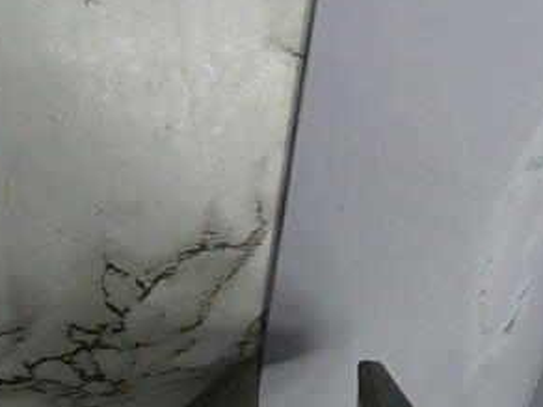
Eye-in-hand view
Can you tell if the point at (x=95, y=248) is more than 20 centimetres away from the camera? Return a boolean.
False
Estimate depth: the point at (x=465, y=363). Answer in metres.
Approx. 0.198 metres.
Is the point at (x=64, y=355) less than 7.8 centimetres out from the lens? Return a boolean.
False
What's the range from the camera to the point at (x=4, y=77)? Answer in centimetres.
Approx. 9.8 centimetres.
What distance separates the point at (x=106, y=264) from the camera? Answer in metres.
Approx. 0.119 metres.
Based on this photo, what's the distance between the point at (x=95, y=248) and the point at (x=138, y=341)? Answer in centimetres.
Approx. 2.2 centimetres.
